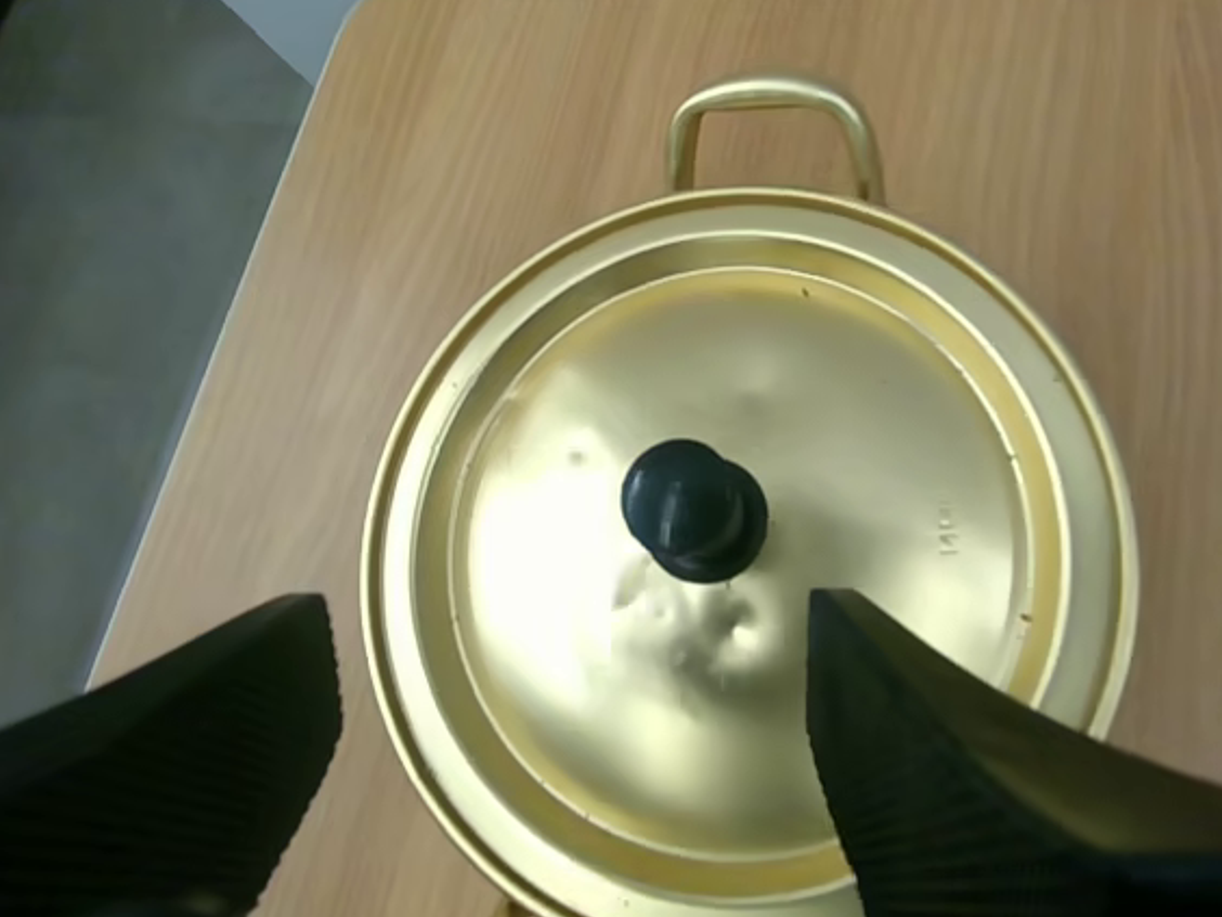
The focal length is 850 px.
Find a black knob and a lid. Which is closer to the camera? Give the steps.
Black knob: at (694, 508), depth ~ 16.1 cm
Lid: at (820, 458), depth ~ 18.6 cm
Comparison: 16.1 < 18.6
Answer: black knob
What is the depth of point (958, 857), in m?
0.069
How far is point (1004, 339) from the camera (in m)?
0.181
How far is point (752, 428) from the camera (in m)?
0.192
